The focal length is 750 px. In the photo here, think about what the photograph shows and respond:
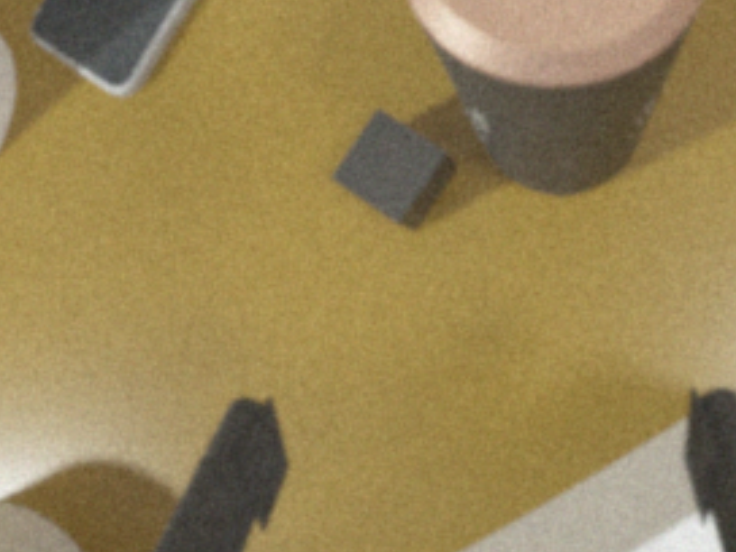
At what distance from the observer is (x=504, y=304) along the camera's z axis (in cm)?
24.0

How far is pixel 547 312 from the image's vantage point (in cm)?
23.6

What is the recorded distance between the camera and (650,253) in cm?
22.8

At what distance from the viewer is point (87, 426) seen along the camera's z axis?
280 mm

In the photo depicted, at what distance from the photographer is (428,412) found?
0.245 meters

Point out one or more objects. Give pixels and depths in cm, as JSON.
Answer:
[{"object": "cube", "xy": [396, 171], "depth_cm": 22.4}]

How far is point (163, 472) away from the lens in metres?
0.271

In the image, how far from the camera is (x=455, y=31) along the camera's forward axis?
113mm
